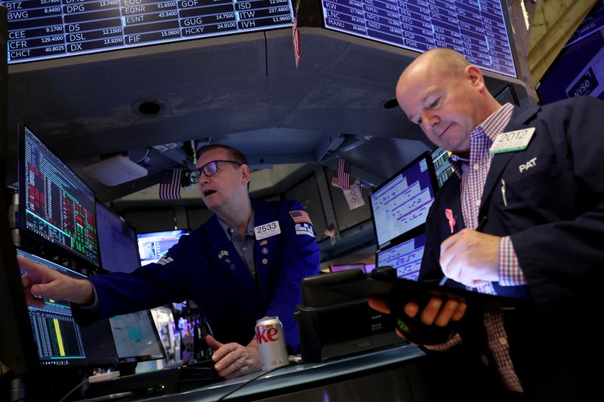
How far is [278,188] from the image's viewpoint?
7.63 m

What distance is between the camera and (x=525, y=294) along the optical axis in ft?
3.90

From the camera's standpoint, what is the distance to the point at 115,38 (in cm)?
233

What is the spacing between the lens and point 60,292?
1624mm

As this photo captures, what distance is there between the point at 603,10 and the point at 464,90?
1.63 m

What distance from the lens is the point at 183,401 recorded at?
1.01m

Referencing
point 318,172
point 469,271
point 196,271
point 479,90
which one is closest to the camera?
point 469,271

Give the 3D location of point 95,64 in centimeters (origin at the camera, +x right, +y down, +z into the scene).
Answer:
(-100, -66, 230)

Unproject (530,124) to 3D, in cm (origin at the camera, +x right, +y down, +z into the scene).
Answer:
(67, -23, 138)

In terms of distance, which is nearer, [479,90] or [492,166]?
[492,166]

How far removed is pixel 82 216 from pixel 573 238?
2.01 metres

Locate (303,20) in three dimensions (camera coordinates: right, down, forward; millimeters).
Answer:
(10, -920, 2408)

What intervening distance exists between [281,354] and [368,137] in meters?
2.91

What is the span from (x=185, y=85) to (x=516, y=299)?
209 centimetres

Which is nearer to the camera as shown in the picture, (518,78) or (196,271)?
(196,271)

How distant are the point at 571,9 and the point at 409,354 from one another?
105 inches

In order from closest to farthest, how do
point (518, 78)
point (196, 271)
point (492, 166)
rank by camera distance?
point (492, 166) → point (196, 271) → point (518, 78)

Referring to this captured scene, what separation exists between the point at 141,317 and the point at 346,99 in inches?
72.4

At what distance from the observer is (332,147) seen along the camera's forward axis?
15.4 feet

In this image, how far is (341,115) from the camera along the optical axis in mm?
3309

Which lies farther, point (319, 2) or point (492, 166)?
point (319, 2)

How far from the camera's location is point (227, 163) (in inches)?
109

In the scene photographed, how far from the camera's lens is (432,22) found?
293 cm
